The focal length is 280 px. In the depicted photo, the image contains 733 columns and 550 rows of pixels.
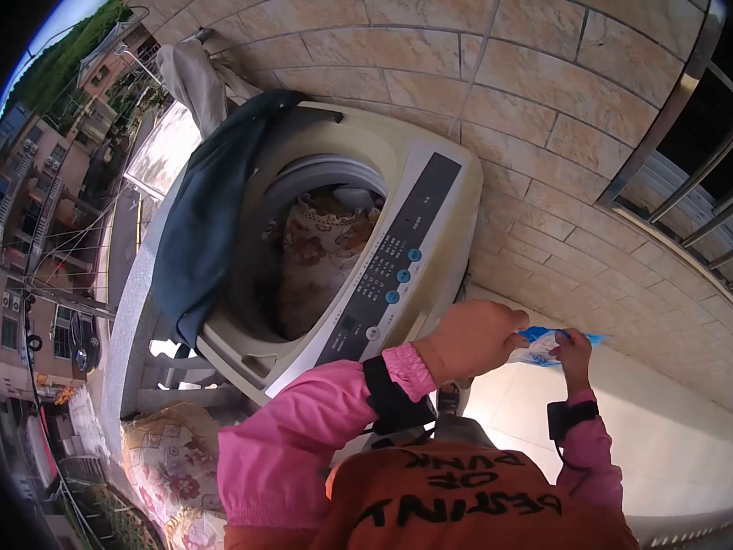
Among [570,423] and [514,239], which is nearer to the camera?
[570,423]

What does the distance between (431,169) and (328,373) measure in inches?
13.07

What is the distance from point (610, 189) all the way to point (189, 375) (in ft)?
5.150

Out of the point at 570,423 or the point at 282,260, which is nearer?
the point at 570,423

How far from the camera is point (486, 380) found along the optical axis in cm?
112.2

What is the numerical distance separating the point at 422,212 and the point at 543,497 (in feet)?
1.337

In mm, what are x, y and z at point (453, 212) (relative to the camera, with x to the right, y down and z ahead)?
(131, -96, 409)

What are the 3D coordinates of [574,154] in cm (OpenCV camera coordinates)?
(34.2, -20.6, 34.4)

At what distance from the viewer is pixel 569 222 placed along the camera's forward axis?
0.508 meters

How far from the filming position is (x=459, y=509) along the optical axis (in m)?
0.178

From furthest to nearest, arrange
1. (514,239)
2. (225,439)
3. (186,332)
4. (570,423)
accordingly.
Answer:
(514,239), (186,332), (570,423), (225,439)

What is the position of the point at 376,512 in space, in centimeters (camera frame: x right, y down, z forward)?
(0.2, 20.1, 17.6)

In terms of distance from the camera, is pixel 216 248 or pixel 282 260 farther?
pixel 282 260

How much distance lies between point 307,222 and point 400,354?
0.570 meters

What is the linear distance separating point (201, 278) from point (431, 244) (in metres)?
0.399

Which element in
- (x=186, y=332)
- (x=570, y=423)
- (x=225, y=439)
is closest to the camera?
(x=225, y=439)

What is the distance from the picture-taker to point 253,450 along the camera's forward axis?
193mm

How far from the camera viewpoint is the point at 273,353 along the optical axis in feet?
1.366

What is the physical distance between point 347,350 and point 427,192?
260 millimetres

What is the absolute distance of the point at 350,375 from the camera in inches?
10.10

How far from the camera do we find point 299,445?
0.224 metres

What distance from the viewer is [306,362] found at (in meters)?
0.380

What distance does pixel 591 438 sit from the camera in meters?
0.284
